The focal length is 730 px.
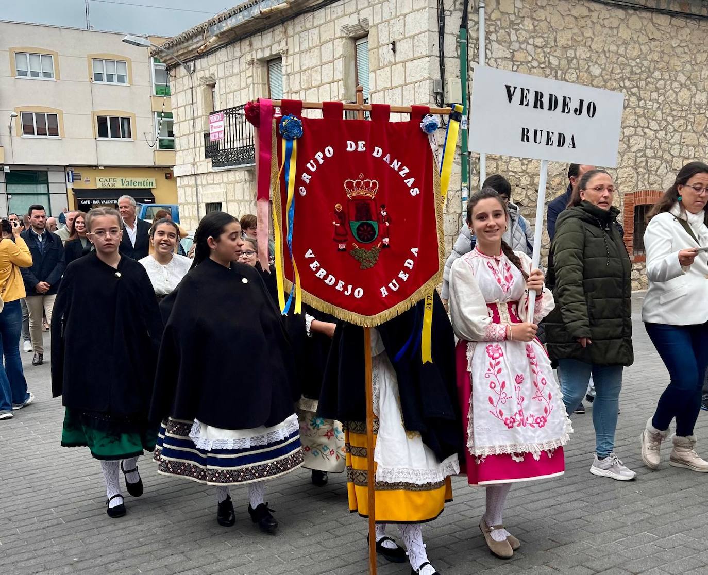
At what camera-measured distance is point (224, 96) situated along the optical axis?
18438mm

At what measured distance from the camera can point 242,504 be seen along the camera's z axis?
4.74 m

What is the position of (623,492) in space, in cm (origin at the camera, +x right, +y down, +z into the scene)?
(169, 129, 459)

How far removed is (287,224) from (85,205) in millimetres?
36596

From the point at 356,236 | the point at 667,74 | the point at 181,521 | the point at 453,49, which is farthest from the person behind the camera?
the point at 667,74

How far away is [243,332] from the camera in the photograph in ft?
13.7

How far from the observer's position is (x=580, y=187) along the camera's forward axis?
4.89 meters

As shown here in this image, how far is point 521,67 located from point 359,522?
1072 centimetres

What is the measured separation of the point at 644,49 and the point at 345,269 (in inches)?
534

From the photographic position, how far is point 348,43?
1423 centimetres

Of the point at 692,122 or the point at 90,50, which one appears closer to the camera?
the point at 692,122

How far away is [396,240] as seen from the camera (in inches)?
134

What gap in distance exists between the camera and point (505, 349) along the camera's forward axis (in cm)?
366

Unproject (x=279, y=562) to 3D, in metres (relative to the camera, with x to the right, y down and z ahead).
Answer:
(-0.39, 1.42, 3.77)

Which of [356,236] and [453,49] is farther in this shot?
[453,49]

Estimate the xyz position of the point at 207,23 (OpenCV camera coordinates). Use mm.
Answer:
(-3645, -6554, 18172)

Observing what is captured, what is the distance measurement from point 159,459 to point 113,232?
57.7 inches

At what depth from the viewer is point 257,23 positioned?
53.7 ft

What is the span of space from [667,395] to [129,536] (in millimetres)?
3529

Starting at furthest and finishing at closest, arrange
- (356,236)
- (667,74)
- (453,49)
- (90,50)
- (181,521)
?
(90,50)
(667,74)
(453,49)
(181,521)
(356,236)

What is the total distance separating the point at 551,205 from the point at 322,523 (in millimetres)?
3821

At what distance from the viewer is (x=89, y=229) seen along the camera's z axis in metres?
4.69

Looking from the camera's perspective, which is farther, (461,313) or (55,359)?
(55,359)
